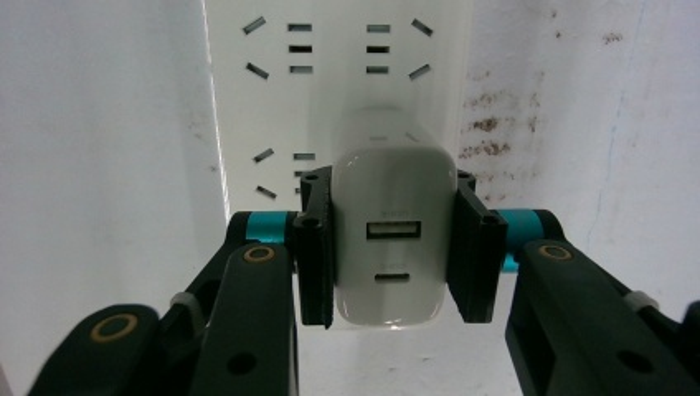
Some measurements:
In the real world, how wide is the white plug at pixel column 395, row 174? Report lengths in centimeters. 2.9 centimeters
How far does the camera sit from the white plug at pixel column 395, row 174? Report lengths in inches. 3.4 inches
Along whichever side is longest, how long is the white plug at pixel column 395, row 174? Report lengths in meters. 0.071 meters
